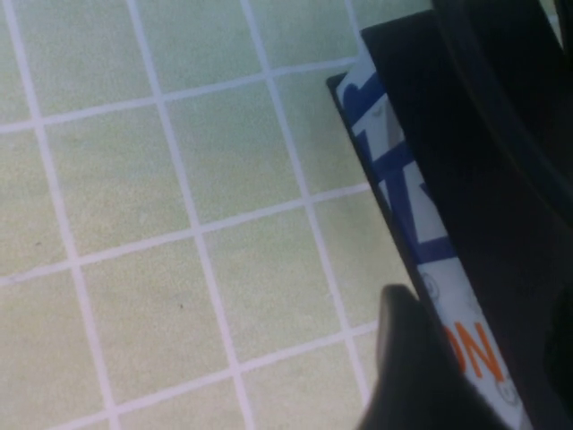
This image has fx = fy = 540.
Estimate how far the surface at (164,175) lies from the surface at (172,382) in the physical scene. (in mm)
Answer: 68
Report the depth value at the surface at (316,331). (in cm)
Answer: 18.7
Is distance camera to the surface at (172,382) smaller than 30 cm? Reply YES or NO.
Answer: YES.
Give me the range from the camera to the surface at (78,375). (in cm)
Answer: 16.9
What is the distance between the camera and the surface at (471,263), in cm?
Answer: 15.4
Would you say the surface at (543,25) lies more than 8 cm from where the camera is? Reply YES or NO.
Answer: YES.
